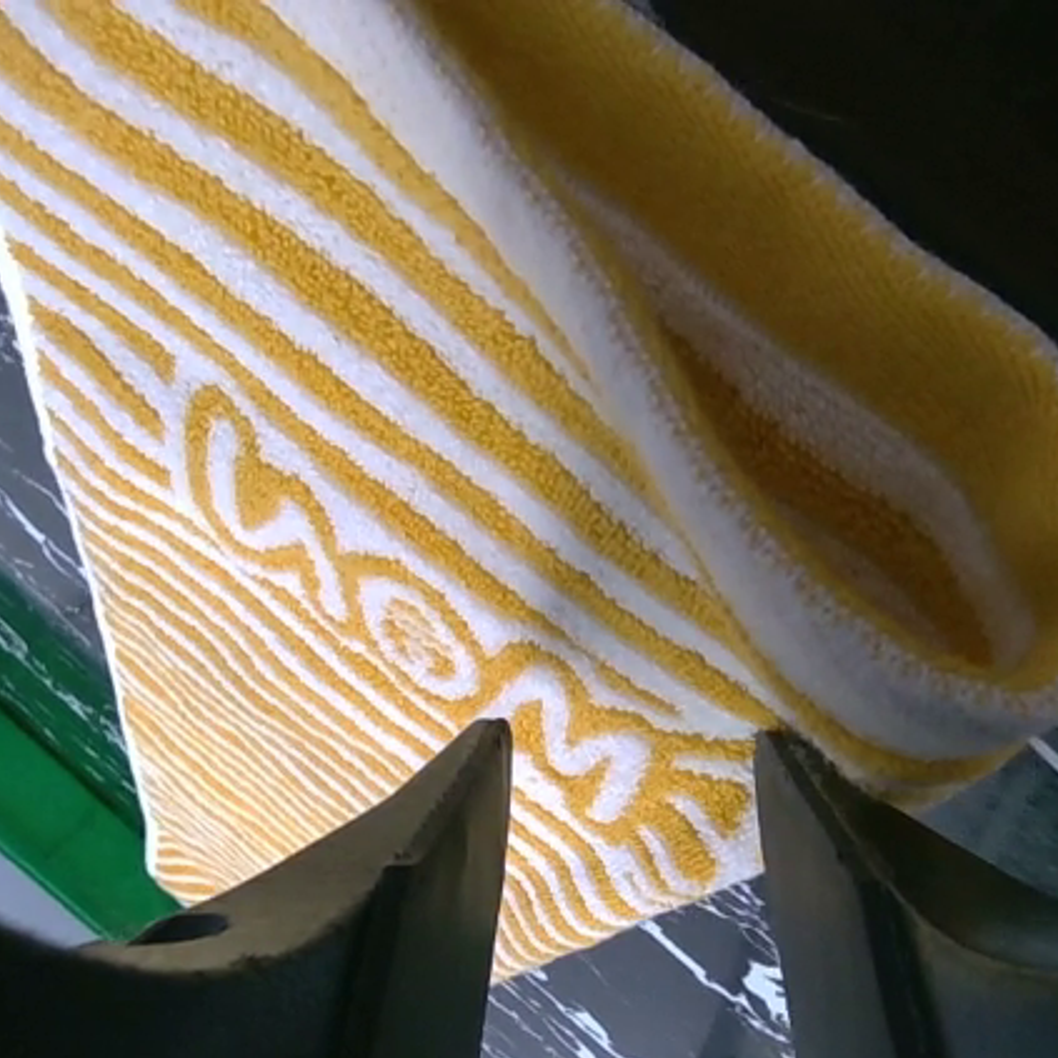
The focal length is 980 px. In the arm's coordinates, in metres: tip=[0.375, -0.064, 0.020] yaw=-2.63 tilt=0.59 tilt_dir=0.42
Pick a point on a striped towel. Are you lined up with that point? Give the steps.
Striped towel: at (481, 376)
Going straight down, the gripper lands at: (648, 720)
Gap right in the image: about -0.024 m
Gap up in the image: about 0.054 m
Image right, in the arm's axes = (cos(yaw), sin(yaw)) = (cos(-2.63), sin(-2.63)) = (-0.872, -0.490)
Image up, in the arm's axes = (-sin(yaw), cos(yaw)) = (0.490, -0.872)
Move = gap right * image right + gap up * image up = -0.024 * (-0.872, -0.490) + 0.054 * (0.490, -0.872) = (0.047, -0.035) m
Goal = tip + move = (0.375, -0.064) + (0.047, -0.035) = (0.422, -0.099) m
Length of the move = sqrt(0.047^2 + (-0.035)^2) = 0.059 m
Lined up (within 0.02 m)? 0.059 >= 0.02, so no
